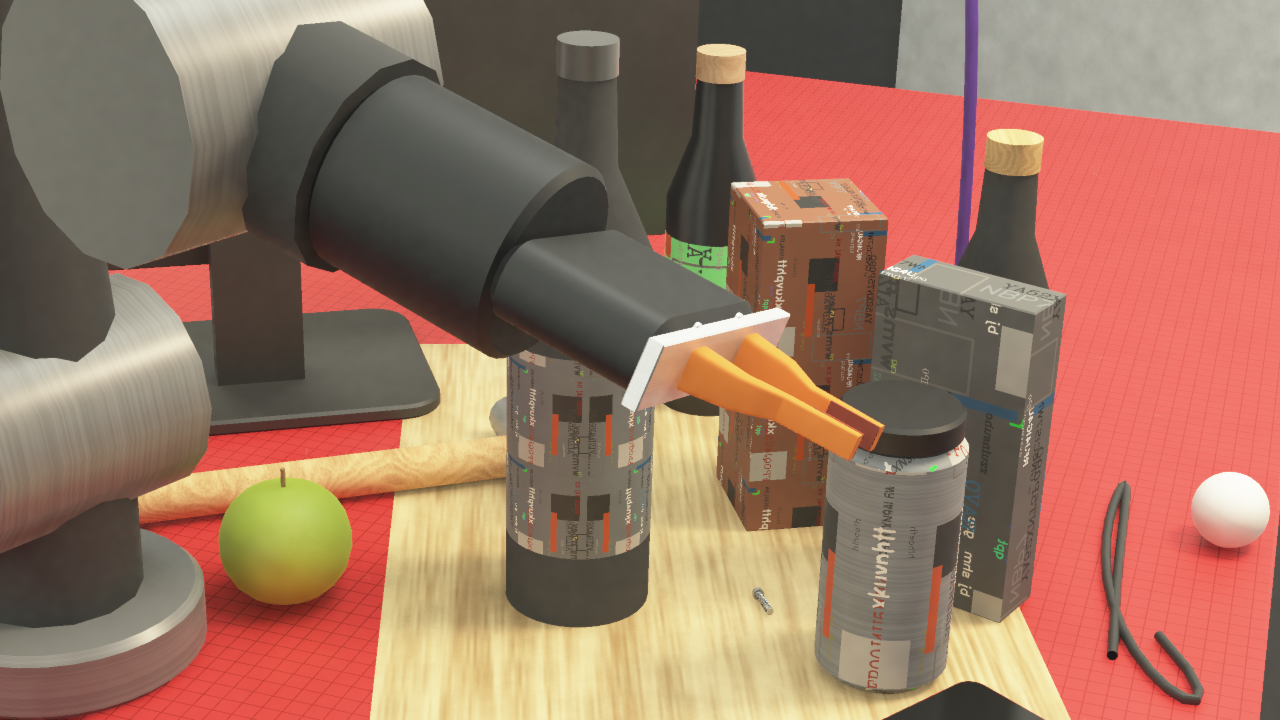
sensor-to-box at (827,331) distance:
1115 millimeters.
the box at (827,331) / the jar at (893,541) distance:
184 millimeters.
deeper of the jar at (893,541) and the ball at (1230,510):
The ball.
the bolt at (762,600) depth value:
1074 millimeters.
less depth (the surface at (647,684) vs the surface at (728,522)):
The surface at (647,684).
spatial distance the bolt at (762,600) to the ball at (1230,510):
274 millimeters.
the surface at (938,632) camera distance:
993 millimeters.
